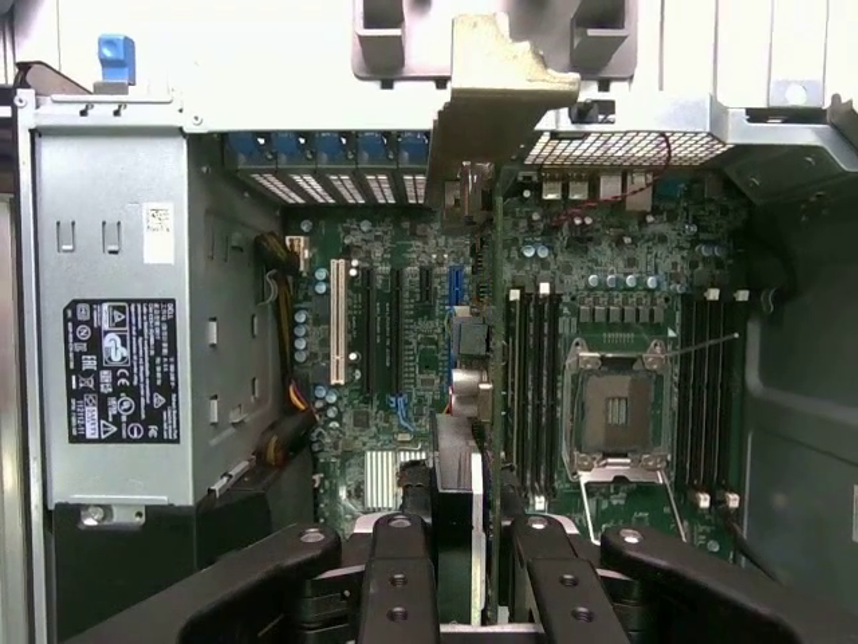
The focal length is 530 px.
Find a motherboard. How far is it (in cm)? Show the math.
Location: (630, 287)
Opposite edges: (293, 360), (741, 366)
Size in pixels = sqrt((741 - 293)^2 + (366 - 360)^2) = 448 px
Real size: about 31.9 cm
Distance = focal length * real size / size in pixels = 530 * 31.9 / 448 = 37.7 cm
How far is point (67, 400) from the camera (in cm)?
23.3
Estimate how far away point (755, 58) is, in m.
0.386
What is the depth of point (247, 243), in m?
0.306
